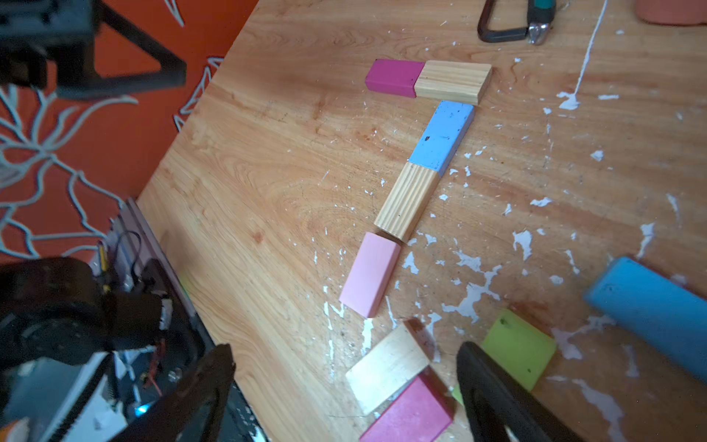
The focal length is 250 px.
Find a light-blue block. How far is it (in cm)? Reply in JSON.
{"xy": [453, 117], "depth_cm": 21.2}
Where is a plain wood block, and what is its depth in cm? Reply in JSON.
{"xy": [396, 360], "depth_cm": 17.5}
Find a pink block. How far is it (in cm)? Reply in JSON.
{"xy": [376, 258], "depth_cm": 20.4}
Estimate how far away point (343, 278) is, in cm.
23.0
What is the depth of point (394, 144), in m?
0.249
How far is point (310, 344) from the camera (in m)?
0.226
